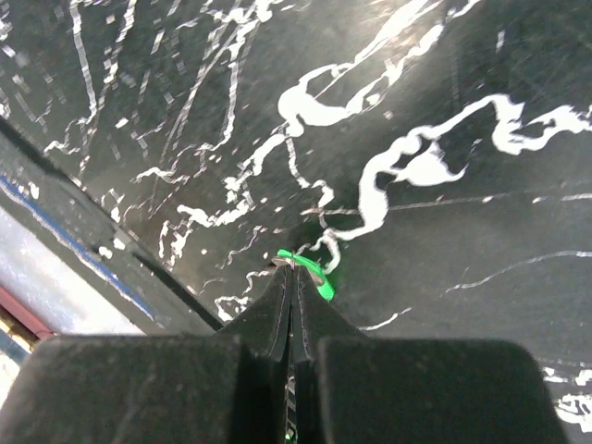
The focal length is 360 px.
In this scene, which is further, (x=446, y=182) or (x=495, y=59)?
(x=446, y=182)

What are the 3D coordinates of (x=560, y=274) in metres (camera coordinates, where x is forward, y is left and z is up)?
(0.126, -0.093, -0.017)

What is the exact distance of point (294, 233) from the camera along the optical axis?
0.584 feet

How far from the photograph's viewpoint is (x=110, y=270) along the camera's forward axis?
12.88 inches

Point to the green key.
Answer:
(326, 290)

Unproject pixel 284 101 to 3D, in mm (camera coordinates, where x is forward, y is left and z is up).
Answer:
(136, 4, 47)

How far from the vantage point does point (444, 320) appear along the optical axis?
0.17 meters

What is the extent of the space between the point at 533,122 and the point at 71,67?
7.97 inches

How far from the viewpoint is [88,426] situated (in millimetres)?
29

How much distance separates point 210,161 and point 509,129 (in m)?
0.12

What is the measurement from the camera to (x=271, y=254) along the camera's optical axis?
197mm

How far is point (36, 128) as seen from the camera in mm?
231

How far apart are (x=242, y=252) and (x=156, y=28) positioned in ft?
0.39

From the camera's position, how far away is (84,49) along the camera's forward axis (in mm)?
168

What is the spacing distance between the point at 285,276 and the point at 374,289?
6.4cm

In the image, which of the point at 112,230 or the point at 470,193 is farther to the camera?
the point at 112,230

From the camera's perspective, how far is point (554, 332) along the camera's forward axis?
0.467ft

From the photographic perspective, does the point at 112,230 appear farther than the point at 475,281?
Yes
